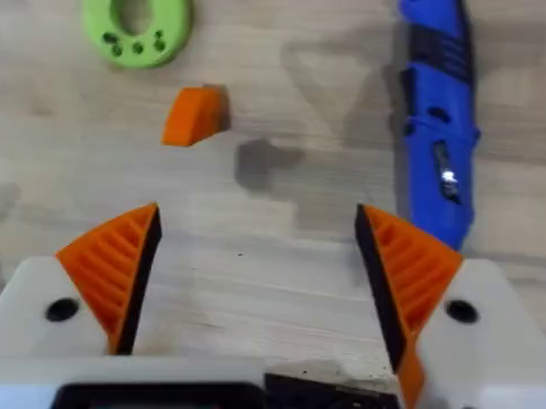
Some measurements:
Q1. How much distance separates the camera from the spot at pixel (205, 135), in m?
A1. 0.322 metres

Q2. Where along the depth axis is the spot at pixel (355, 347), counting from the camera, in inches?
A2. 16.5 inches

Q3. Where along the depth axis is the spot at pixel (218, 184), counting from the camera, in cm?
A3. 38.4 centimetres

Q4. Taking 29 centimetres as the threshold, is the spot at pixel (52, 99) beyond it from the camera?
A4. yes

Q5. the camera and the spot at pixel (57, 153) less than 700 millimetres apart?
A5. yes

